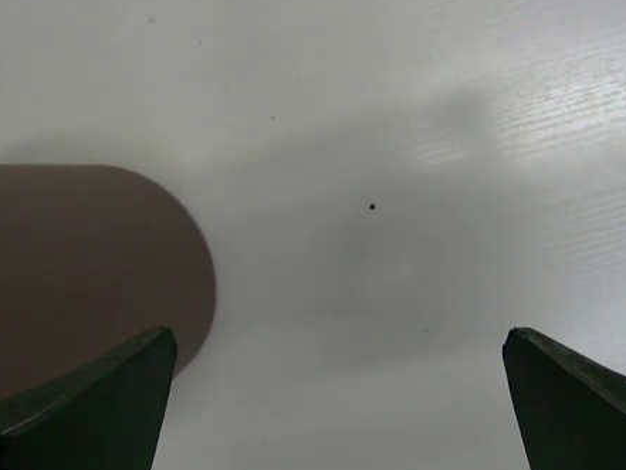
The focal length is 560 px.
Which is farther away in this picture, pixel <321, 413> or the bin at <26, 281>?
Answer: Pixel <321, 413>
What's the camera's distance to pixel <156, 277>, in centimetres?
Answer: Approximately 30.5 centimetres
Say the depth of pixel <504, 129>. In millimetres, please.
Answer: Approximately 310 millimetres
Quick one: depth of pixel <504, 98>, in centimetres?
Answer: Approximately 30.7 centimetres
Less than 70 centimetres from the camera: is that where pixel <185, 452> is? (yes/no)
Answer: Yes
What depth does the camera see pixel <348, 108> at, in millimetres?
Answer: Approximately 331 millimetres
